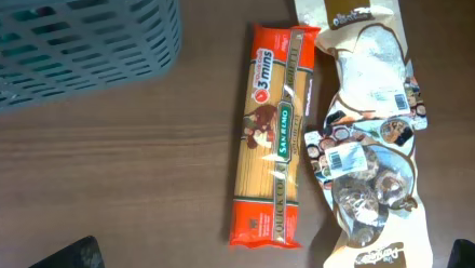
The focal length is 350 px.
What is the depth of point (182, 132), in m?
0.471
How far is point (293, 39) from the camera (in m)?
0.473
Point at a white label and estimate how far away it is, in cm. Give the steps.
Pixel: (345, 156)
Edges: (328, 164), (364, 154)
Size in pixels = √((364 - 328)² + (164 - 154)²) = 37 px
Actual size ≈ 4.8 cm
Depth = focal length · actual size / size in pixels = 350 · 4.8 / 37 = 45.4 cm
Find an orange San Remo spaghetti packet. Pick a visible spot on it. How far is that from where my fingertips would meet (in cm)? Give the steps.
Where the fingertips would meet: at (275, 256), depth ≈ 9.5 cm
Orange San Remo spaghetti packet: at (277, 91), depth ≈ 45.9 cm
Ahead = object depth - fingertip depth = 45.9 - 9.5 = 36.4 cm
Right of the fingertips ≈ 0.2 cm
Down from the fingertips ≈ -8.3 cm
Distance = √(ahead² + right² + down²) = √(36.4² + 0.2² + (-8.3)²) = 37.3 cm
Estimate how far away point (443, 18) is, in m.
0.555
